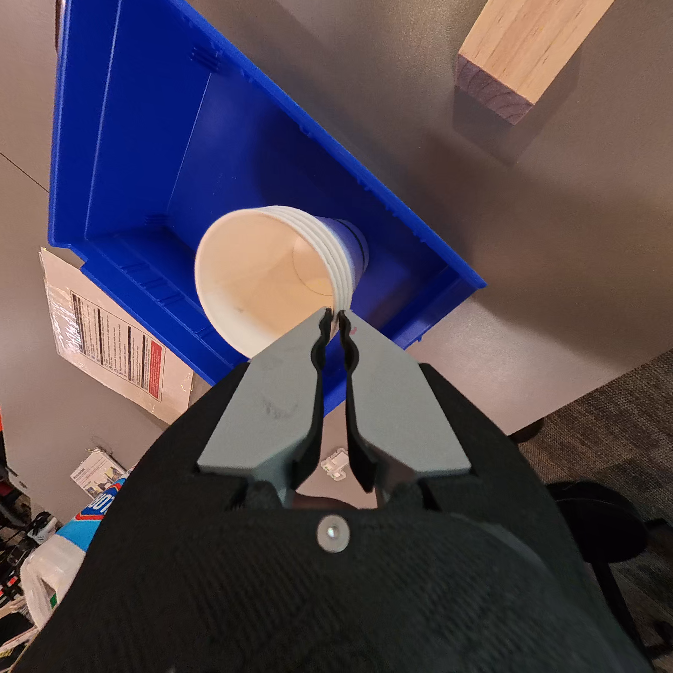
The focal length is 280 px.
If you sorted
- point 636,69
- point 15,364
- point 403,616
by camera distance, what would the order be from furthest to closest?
1. point 15,364
2. point 636,69
3. point 403,616

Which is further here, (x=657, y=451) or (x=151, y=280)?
(x=657, y=451)

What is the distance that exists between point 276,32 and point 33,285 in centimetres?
53.1

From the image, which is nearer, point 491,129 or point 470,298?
point 491,129

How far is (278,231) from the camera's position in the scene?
164mm

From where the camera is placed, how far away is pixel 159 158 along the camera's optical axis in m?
0.26

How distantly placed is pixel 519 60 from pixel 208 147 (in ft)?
0.82

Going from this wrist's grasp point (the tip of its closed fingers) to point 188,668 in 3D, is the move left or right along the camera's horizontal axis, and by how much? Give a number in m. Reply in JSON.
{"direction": "left", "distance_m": 0.019}

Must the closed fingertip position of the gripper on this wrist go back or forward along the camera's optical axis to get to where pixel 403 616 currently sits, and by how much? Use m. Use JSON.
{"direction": "back", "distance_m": 0.112}

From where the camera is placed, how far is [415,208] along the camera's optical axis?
0.24 m

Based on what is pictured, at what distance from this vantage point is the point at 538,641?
3.9cm

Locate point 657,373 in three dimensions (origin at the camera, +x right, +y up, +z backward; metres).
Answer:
(0.999, -0.114, -0.878)

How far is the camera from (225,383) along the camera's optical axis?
3.41 inches

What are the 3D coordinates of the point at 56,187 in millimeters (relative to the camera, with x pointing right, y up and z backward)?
(-217, 116, -219)

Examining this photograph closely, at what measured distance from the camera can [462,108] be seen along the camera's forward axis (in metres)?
0.20

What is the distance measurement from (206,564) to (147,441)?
2.101 feet

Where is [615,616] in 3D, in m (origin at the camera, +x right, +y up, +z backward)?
(0.906, -0.907, -0.916)

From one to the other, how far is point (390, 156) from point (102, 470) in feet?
2.90

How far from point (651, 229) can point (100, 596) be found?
31.6 centimetres

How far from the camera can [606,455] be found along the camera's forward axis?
103.6 cm

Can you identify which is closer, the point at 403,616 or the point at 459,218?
the point at 403,616

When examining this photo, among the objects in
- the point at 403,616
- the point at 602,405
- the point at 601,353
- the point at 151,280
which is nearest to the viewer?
the point at 403,616

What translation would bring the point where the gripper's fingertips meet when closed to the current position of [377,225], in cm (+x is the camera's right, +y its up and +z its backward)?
(3.6, 8.3, -9.6)

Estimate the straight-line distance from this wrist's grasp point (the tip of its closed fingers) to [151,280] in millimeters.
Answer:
227

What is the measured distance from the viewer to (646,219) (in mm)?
193

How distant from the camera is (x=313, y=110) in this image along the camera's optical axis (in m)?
0.23
